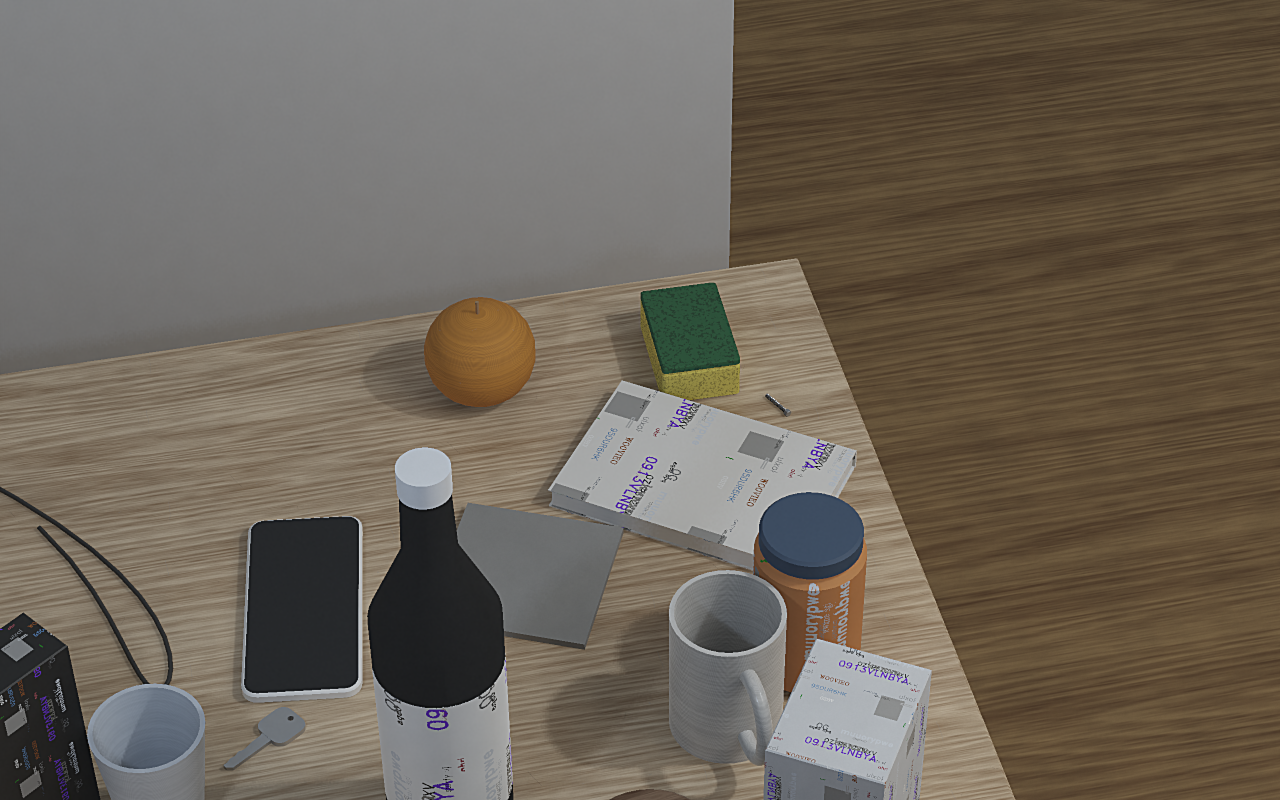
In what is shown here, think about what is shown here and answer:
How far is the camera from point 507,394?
1.958m

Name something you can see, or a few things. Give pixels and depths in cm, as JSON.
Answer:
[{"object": "book", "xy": [691, 472], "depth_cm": 191.2}, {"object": "bottle", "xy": [438, 653], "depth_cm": 155.5}]

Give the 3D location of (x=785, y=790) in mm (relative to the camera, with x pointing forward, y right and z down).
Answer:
(1559, 80, 215)

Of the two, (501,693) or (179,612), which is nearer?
(501,693)

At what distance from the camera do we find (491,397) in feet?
6.406

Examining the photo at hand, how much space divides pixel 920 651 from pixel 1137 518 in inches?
39.97

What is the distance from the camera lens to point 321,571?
1.857 metres

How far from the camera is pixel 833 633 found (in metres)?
1.745

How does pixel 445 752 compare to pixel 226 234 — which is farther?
pixel 226 234

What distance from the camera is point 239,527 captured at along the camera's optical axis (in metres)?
1.899

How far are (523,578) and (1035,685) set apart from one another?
89.5 cm

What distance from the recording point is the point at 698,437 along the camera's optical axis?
1.937 m

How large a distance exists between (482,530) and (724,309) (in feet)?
0.834

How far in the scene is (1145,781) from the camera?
2.535 m

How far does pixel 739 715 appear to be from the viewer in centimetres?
171.6

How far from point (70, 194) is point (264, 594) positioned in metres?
0.523

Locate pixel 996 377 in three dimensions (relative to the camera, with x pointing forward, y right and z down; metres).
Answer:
(2.931, 0.369, -0.023)

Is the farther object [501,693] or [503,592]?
[503,592]
